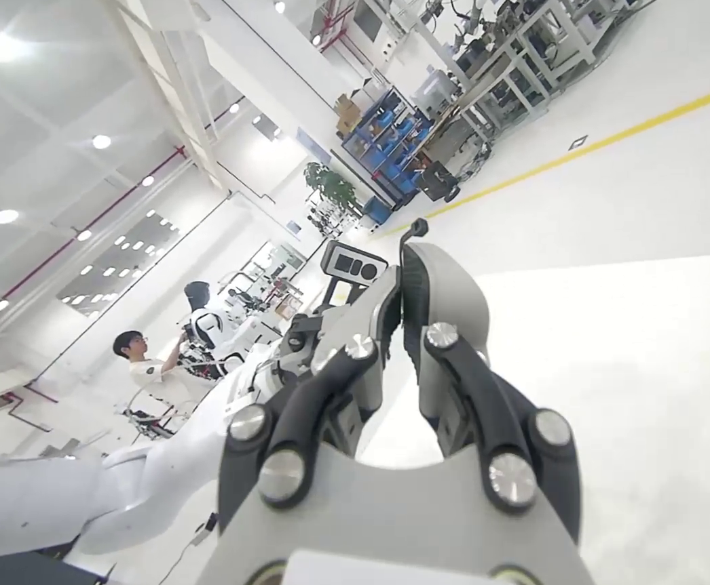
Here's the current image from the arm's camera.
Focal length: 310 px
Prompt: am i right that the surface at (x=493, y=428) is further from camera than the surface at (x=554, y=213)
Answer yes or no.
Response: No

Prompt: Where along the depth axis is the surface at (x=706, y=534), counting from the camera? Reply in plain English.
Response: In camera coordinates, the surface at (x=706, y=534) has a depth of 0.22 metres.

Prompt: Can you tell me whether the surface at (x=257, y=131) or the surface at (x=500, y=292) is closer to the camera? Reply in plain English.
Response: In the comparison between the surface at (x=257, y=131) and the surface at (x=500, y=292), the closer to the camera is the surface at (x=500, y=292).

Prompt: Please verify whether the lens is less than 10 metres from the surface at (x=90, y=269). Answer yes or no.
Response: Yes

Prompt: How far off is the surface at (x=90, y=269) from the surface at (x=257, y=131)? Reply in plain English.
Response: In the real scene, the surface at (x=257, y=131) and the surface at (x=90, y=269) are separated by 4.13 metres, point to point.

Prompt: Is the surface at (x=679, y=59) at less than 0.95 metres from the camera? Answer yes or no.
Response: No

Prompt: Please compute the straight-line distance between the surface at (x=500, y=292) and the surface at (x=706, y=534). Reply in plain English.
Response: A straight line from the surface at (x=500, y=292) to the surface at (x=706, y=534) would be 0.46 metres long.

